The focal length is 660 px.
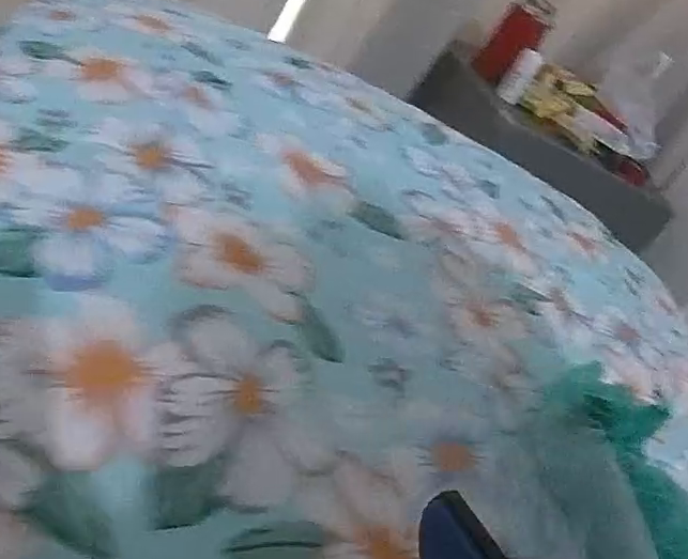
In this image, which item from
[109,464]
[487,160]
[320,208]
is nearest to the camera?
[109,464]

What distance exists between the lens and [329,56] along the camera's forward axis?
113.6 centimetres

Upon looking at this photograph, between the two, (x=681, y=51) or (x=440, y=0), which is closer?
(x=440, y=0)

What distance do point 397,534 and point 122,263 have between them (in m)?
0.14

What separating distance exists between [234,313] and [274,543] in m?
0.09

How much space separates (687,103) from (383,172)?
1.40 meters

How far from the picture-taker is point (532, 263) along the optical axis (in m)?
0.44

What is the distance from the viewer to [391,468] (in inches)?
9.40

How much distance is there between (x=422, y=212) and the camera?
401 mm

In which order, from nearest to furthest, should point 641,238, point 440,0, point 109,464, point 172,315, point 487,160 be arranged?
point 109,464 → point 172,315 → point 487,160 → point 440,0 → point 641,238

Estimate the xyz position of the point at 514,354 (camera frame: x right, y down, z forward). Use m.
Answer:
(0.093, 0.038, 0.346)

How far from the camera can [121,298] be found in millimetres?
225

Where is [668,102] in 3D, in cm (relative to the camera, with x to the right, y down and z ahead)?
(83.9, -44.8, 148.1)

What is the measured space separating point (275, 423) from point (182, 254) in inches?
3.21

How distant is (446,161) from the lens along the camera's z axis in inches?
18.95

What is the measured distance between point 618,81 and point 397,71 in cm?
52.5

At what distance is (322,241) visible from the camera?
0.32 m

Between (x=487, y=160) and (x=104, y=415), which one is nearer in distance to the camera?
(x=104, y=415)

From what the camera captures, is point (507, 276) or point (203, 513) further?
point (507, 276)

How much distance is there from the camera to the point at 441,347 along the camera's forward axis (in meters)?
0.31

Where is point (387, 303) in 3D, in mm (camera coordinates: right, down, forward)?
(21, 11, 314)

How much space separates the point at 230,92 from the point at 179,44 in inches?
2.45

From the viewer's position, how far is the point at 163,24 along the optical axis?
428 mm
